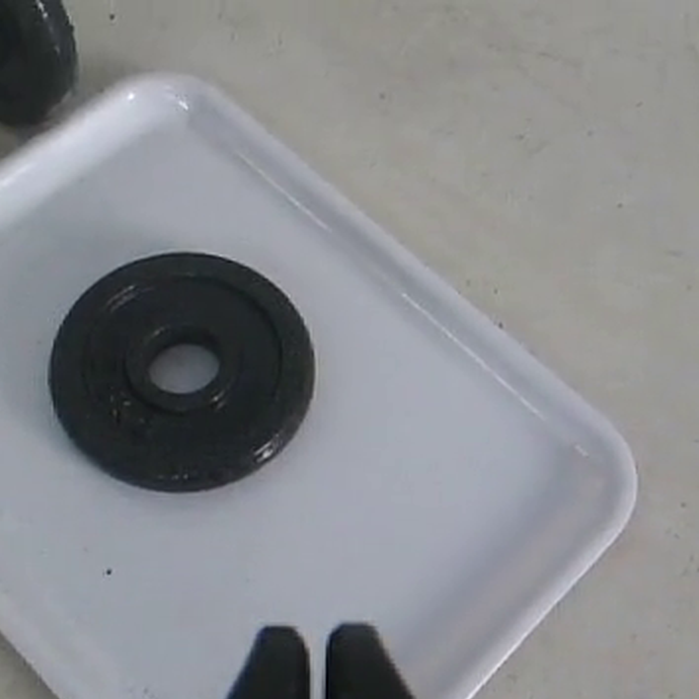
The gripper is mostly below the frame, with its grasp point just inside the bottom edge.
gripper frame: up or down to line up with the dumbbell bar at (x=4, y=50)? It's up in the gripper's frame.
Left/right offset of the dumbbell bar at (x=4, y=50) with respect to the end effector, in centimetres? Approximately 11.3 cm to the left.
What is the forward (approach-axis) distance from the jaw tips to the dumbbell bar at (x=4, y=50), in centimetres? Around 28.1 cm forward.
